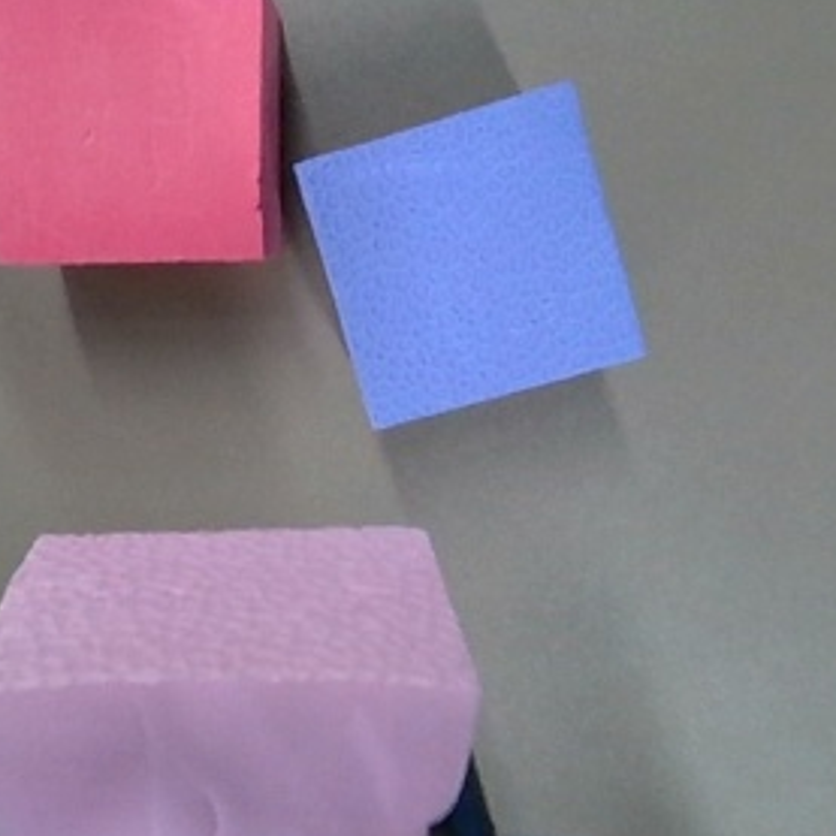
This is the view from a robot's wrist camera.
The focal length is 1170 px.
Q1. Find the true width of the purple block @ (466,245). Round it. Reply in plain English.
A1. I'd say 0.06 m.

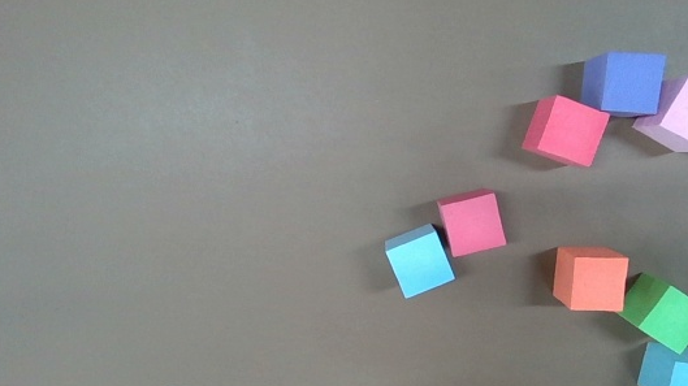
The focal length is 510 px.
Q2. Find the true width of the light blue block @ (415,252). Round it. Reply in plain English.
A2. I'd say 0.06 m.

